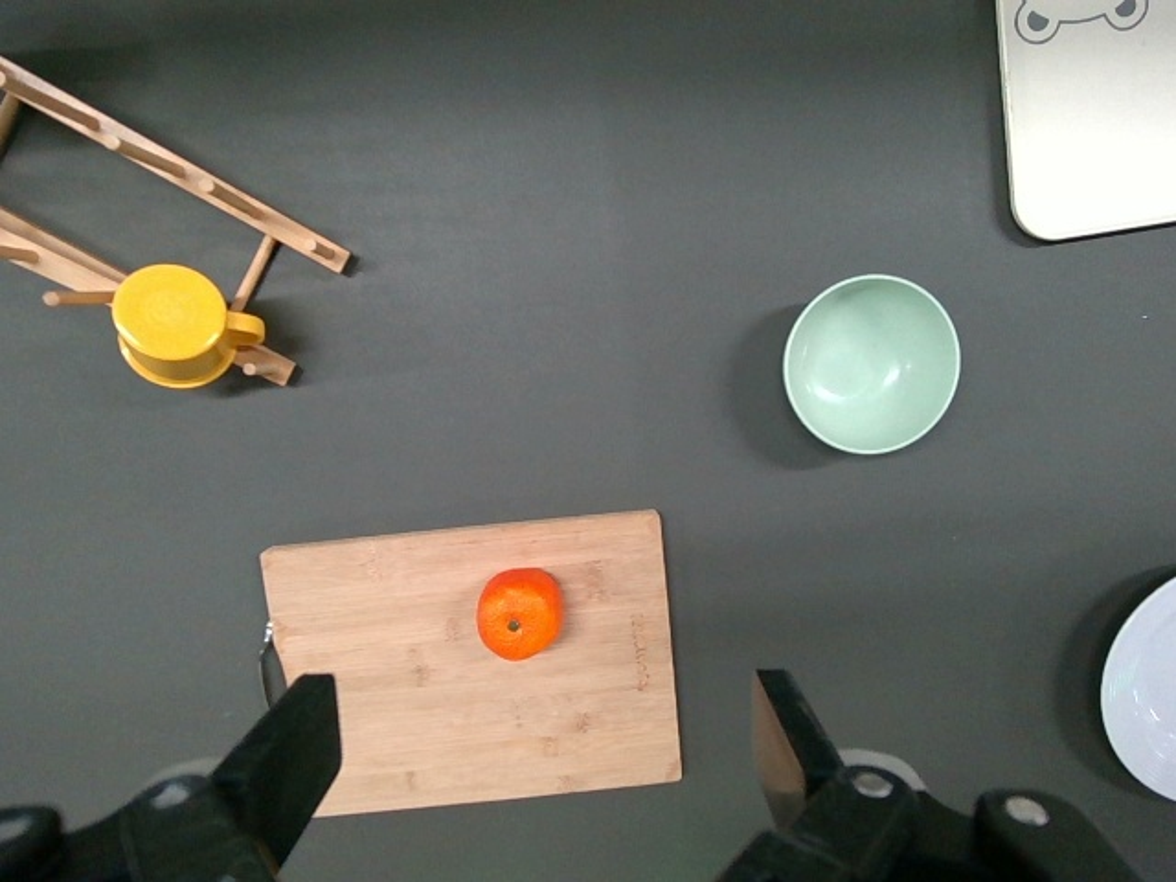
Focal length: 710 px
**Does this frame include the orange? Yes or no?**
yes

